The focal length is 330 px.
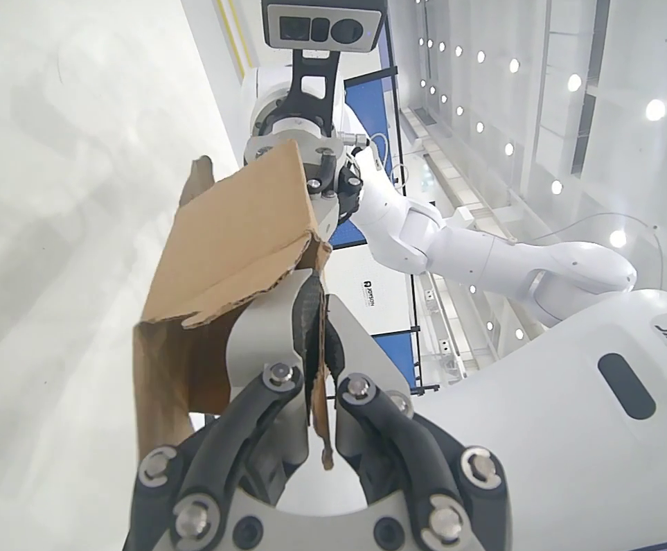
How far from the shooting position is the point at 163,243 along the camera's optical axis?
0.38 meters

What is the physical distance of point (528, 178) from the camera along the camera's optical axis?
5.49 metres

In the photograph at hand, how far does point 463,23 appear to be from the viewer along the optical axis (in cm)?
614.3

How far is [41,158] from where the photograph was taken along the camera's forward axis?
237 millimetres

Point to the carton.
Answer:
(231, 253)

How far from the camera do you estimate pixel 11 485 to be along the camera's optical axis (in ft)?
0.56

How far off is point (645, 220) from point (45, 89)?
5.30 meters

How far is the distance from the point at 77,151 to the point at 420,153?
726.9 centimetres

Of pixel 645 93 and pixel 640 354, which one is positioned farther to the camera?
pixel 645 93

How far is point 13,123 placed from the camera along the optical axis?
21.8 centimetres

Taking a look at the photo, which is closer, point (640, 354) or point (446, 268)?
point (640, 354)

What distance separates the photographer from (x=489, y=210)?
6.13 meters

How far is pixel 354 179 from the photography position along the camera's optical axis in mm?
224

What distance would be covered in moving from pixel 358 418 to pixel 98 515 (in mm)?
275

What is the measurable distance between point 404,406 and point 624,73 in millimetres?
5412

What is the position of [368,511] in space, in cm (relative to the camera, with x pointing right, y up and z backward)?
(0.7, -4.4, -5.8)

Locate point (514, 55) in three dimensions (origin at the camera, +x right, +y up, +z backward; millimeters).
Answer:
(2797, 3398, -5247)

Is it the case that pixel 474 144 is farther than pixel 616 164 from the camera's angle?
Yes
